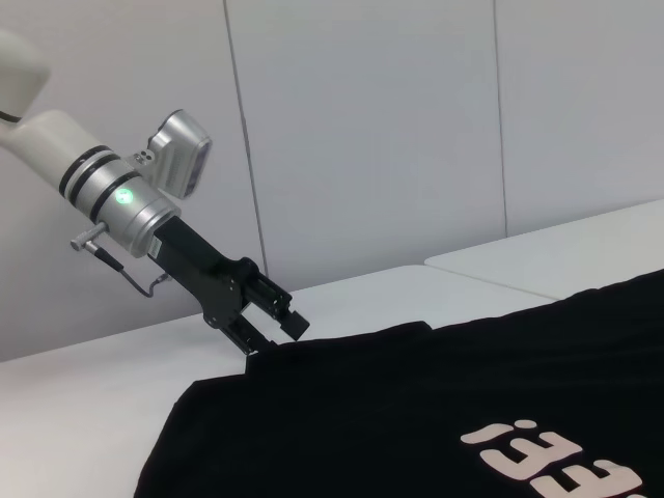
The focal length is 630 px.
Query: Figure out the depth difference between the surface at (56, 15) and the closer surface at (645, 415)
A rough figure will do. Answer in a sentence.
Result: Seen from the camera, the surface at (56, 15) lies further off than the surface at (645, 415) by about 31 cm.
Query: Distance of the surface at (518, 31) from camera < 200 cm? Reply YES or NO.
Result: YES
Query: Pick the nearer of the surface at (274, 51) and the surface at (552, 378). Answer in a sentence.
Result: Of the two, the surface at (274, 51) and the surface at (552, 378), the one nearest the camera is the surface at (552, 378).
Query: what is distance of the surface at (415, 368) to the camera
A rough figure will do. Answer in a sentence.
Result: The photo places the surface at (415, 368) at a depth of 51 cm.
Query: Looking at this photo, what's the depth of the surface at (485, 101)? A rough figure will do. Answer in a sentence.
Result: The camera sees the surface at (485, 101) at a depth of 94 cm.
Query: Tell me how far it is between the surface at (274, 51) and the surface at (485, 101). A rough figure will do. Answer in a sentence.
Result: The segment joining the surface at (274, 51) and the surface at (485, 101) has a length of 33 cm.
